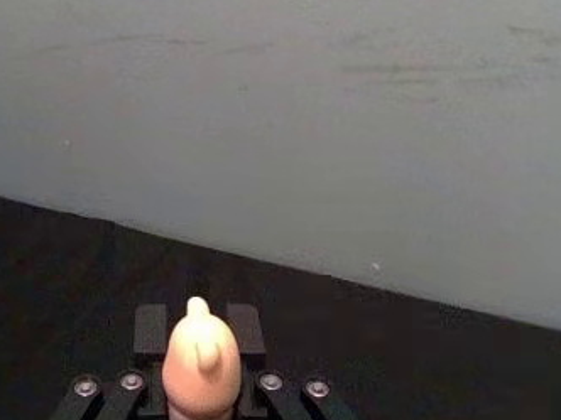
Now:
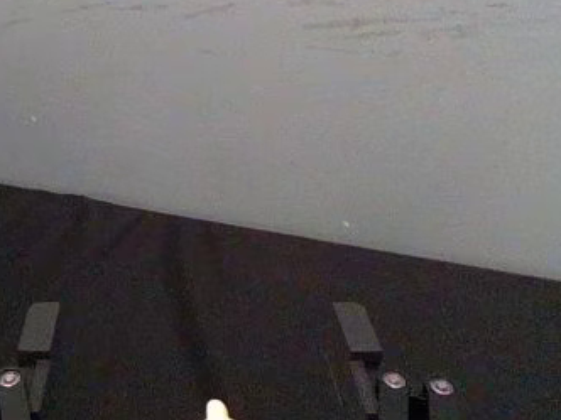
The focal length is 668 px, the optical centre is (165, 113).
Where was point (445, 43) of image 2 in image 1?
[485, 93]
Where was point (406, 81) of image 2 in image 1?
[444, 129]
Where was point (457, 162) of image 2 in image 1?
[492, 212]
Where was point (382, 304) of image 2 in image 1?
[411, 351]
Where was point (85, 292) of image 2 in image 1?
[112, 321]
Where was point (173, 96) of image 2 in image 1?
[207, 130]
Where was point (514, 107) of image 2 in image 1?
[554, 161]
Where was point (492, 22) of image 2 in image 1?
[534, 76]
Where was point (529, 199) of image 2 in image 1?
out of view
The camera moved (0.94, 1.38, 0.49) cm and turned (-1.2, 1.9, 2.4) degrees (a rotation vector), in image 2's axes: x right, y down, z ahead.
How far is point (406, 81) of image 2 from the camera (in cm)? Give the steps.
Same point in image 1: (444, 129)
Lens distortion: small
Without the rotation = (444, 129) rotated by (1.2, -1.9, -2.4) degrees = (418, 104)
Shift in y = 104 - 81 = 23 px
Pixels from centre = 104 - 113 = -9 px
Depth = (focal length * move down - pixels from centre * move ahead) / shift = (668 * 1.38 - (-9) * 0.49) / 23 = (921.84 - (-4.41)) / 23 = 926.25 / 23 = 40.3 cm
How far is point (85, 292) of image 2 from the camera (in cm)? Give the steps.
Same point in image 1: (112, 321)
Lens distortion: small
Without the rotation = (112, 321) rotated by (1.2, -1.9, -2.4) degrees = (99, 309)
Shift in y = 309 - 292 = 17 px
Pixels from centre = 309 - 113 = 196 px
Depth = (focal length * move down - pixels from centre * move ahead) / shift = (668 * 1.38 - 196 * 0.49) / 17 = (921.84 - 96.04) / 17 = 825.8 / 17 = 48.6 cm
